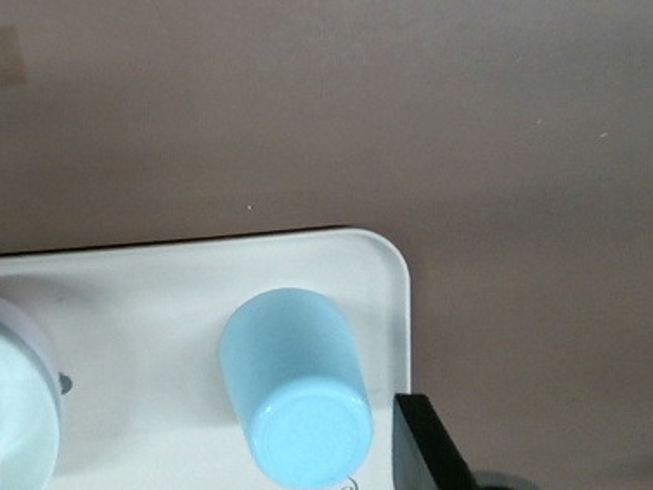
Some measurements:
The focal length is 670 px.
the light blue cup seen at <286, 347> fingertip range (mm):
162
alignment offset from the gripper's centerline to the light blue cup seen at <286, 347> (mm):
33 to the right, 43 down
